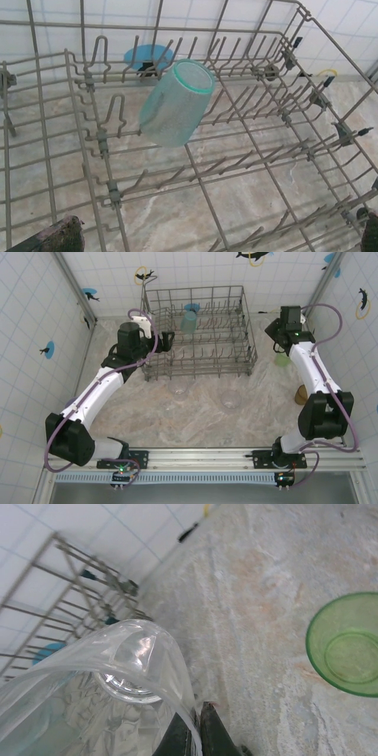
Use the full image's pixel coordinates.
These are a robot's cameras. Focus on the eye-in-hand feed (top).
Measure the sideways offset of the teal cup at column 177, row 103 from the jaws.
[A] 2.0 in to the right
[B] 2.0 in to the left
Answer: [B]
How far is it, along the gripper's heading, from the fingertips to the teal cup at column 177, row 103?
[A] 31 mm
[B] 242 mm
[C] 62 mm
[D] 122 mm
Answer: [B]
